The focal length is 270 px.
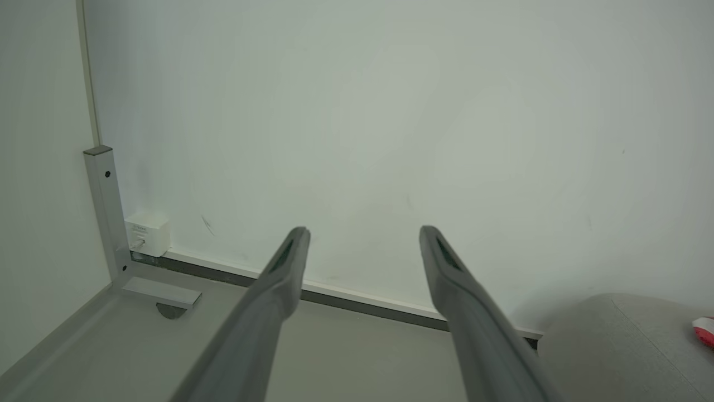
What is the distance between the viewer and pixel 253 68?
20.39 inches

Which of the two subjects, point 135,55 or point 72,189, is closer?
point 72,189

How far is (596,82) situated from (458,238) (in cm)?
41.1

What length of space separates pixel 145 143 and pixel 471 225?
0.77 meters

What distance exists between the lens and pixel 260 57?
509 mm

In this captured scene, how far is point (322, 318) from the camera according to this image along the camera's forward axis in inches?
28.50

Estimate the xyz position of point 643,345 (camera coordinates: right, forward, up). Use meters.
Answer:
(0.515, 0.453, -0.237)

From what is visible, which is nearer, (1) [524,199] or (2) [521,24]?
(2) [521,24]

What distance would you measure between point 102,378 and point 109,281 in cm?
18.9

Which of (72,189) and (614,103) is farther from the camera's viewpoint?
(614,103)

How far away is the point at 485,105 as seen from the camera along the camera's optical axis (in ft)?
1.72

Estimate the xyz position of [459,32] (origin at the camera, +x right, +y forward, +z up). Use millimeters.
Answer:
(184, 476, 326)

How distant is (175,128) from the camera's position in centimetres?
57.5

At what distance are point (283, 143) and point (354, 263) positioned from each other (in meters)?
0.34

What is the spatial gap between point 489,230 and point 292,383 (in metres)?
0.56

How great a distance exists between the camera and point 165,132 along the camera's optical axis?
0.58 metres

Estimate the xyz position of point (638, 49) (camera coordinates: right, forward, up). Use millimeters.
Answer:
(524, 466, 305)

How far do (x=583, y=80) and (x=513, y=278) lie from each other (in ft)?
1.56

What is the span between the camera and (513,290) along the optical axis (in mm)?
723

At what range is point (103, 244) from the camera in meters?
0.52

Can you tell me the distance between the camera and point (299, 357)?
61.7 cm
